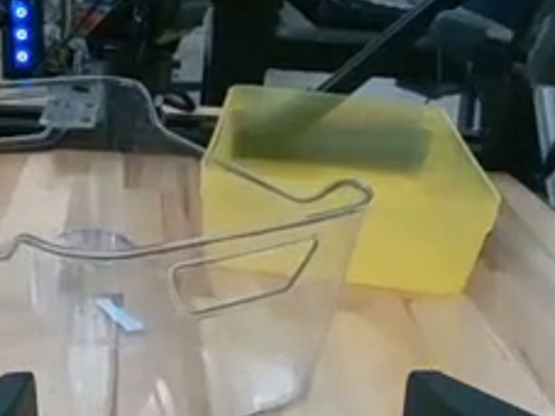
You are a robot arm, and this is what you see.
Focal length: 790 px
How far does the camera sit from the surface at [338, 223], in mm? A rough figure will do. Answer: 344
How far off is the surface at [512, 267] from the surface at [468, 116], in mm? A rough figure will do. Answer: 241
Please determine how far apart the surface at [211, 94] and the surface at [514, 380] are. In mm, please. A rough figure will do. Answer: 751
For this image, is the surface at [468, 116] less than 1000 mm away from the camera? Answer: yes
